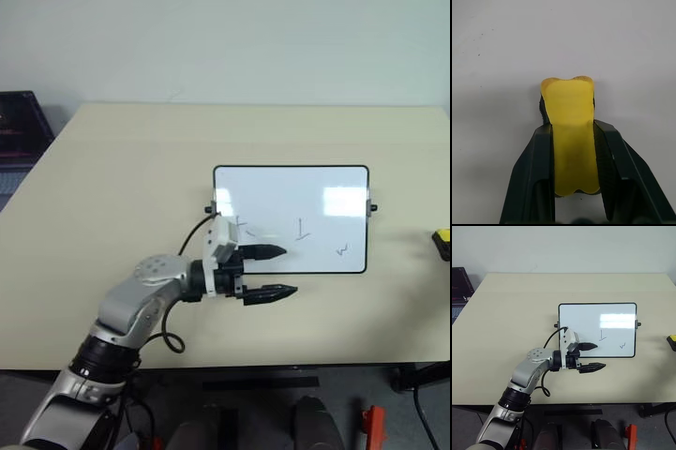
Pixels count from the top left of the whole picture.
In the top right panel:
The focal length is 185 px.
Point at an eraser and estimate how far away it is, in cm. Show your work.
Pixel: (569, 135)
Opposite edges: (566, 79), (573, 193)
Span in the image = sqrt((573 - 566)^2 + (193 - 79)^2) = 114 px
Actual span ≈ 5.9 cm
Depth = focal length * actual span / span in the image = 185 * 5.9 / 114 = 9.6 cm
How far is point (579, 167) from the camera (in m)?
0.091
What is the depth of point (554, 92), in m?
0.100
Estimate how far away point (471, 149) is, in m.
0.117
